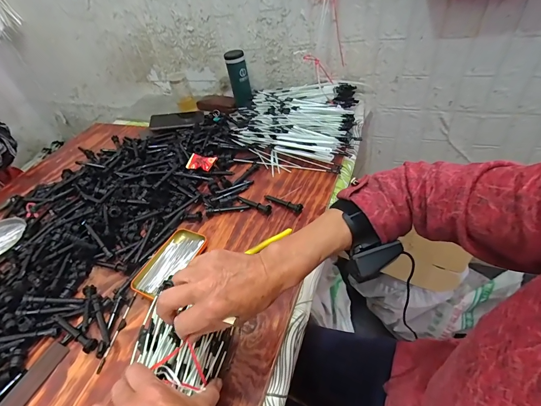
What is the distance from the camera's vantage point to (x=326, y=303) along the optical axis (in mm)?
1048

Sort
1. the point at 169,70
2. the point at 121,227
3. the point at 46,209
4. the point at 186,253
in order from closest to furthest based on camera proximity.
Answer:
the point at 186,253 → the point at 121,227 → the point at 46,209 → the point at 169,70

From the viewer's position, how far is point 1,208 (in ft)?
2.574

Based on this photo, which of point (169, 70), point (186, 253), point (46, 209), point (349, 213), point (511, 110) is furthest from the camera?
point (169, 70)

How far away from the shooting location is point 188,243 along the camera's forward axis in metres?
0.582

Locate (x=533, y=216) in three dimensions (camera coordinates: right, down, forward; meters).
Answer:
(0.221, 0.012, 0.248)

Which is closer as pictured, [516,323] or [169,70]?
[516,323]

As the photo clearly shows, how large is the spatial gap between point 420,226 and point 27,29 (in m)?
1.804

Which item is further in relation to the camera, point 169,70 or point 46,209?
point 169,70

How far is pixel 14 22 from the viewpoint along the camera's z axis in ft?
4.318

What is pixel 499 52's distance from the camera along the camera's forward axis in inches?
30.69

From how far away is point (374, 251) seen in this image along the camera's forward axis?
36.1 cm

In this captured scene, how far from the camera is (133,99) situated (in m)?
1.355

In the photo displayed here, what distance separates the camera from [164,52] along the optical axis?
3.785 feet

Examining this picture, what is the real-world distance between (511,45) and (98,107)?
5.554 feet

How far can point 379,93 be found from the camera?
3.197 ft

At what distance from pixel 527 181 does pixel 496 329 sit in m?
0.128

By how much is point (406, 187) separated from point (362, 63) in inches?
28.48

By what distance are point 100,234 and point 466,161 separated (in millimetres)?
1186

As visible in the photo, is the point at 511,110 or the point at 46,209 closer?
the point at 46,209

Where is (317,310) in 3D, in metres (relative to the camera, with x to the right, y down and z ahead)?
(0.151, 0.342, 0.943)

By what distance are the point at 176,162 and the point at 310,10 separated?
61.0 cm

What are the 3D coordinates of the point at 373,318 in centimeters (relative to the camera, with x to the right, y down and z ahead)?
(41.6, 46.3, 118.6)
